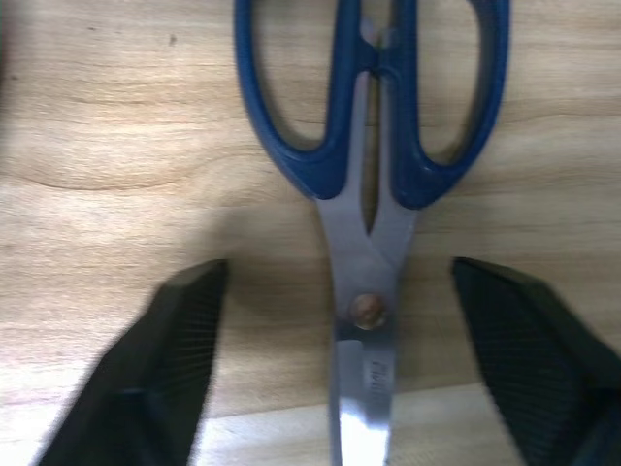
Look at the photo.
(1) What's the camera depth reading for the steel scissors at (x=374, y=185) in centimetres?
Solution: 10.9
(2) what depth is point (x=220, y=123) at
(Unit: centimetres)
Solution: 10.8
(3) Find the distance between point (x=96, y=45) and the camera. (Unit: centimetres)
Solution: 10.4
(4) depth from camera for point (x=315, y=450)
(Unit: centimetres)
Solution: 11.0
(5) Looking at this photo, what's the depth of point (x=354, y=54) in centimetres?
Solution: 10.4
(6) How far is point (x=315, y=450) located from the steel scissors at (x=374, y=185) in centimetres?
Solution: 7.8
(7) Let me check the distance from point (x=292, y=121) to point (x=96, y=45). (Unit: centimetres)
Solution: 5.8
